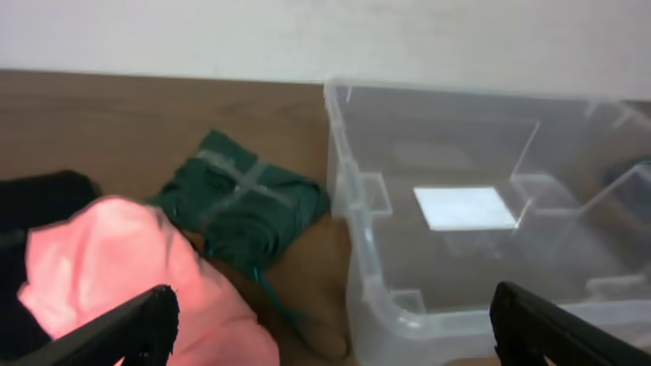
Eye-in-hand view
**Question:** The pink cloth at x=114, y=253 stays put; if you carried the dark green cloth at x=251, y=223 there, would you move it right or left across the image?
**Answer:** left

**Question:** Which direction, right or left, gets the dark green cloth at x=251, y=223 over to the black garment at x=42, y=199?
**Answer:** left

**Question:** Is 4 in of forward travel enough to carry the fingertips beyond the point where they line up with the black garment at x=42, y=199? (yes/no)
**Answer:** no

